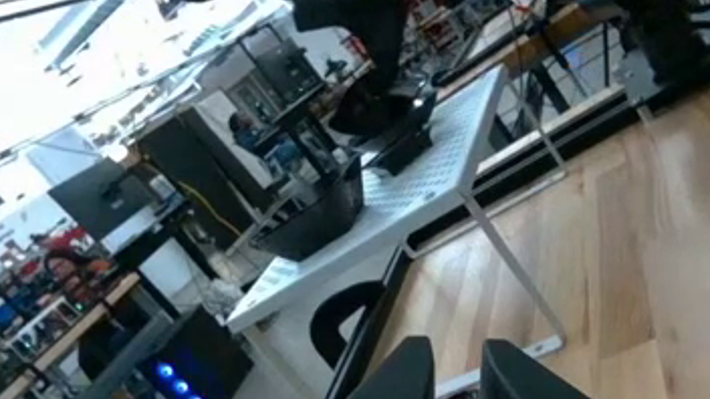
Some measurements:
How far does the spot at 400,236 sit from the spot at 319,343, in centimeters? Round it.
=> ~33 centimeters
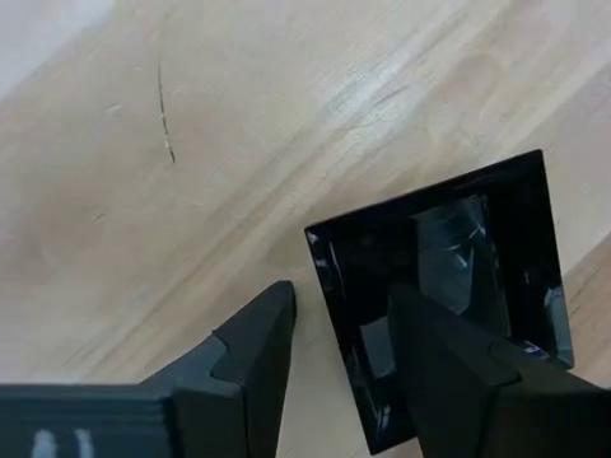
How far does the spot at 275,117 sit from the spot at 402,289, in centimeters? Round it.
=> ~5 centimeters
